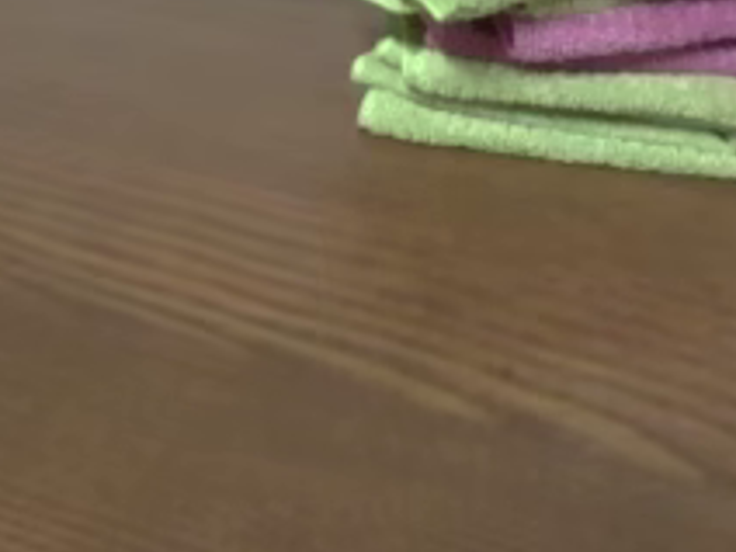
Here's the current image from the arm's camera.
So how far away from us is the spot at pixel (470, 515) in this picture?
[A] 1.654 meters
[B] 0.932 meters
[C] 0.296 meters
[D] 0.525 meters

C

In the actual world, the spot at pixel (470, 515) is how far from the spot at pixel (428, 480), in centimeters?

1.6 centimeters.

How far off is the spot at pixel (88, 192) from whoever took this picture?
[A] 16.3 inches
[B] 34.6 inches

A

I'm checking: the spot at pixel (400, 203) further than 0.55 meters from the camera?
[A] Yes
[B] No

B

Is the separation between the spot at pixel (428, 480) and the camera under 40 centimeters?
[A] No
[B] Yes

B

